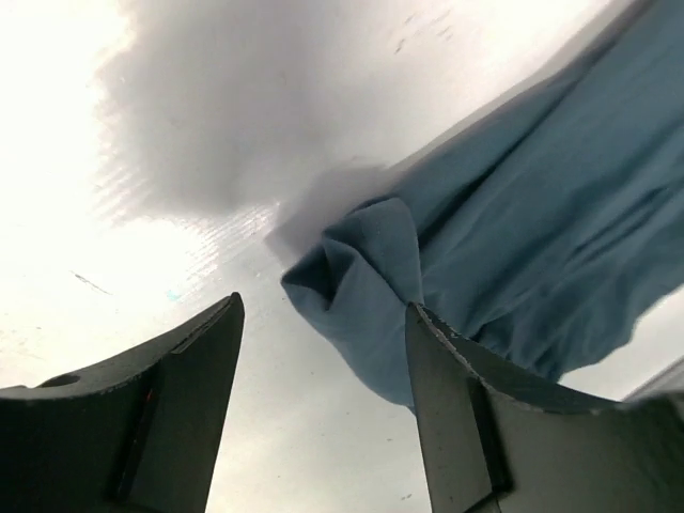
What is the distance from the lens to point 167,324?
0.641 feet

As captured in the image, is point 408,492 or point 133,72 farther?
point 408,492

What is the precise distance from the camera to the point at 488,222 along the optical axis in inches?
8.58

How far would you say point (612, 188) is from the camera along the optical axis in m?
0.228

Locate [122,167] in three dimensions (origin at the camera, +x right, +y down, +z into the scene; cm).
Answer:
(-8.2, -3.5, 15.7)

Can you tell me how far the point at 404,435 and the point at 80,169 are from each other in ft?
0.854

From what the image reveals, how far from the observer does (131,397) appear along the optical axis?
0.237ft

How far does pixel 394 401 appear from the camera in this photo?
0.728 feet

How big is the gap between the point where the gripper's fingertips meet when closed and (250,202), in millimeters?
61

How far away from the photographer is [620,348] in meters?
0.339

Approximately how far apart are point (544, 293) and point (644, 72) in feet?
0.416

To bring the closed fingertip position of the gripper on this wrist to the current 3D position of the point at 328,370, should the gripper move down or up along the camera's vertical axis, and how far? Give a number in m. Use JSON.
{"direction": "down", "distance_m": 0.047}

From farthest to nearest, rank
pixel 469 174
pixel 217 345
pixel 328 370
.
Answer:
1. pixel 328 370
2. pixel 469 174
3. pixel 217 345

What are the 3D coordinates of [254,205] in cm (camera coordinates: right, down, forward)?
(-3.7, -2.3, 18.1)

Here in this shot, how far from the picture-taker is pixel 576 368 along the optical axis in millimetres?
312

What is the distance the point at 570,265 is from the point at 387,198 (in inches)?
5.14

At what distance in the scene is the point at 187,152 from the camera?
16.1 centimetres

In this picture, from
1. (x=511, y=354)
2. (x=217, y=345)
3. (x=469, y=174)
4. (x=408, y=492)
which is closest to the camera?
(x=217, y=345)

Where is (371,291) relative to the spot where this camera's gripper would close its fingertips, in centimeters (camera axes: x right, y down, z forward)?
(2.0, -0.3, 4.0)

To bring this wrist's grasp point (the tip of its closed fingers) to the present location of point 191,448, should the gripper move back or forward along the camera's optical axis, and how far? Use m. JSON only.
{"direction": "back", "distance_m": 0.048}

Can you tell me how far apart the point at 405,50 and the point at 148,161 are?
11.1 cm

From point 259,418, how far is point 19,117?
188 millimetres

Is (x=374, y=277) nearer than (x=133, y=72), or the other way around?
(x=133, y=72)

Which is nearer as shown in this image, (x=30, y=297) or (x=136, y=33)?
(x=136, y=33)

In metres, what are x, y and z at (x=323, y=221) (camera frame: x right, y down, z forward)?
(-0.008, -0.017, 0.195)

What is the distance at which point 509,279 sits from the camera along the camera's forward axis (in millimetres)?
237
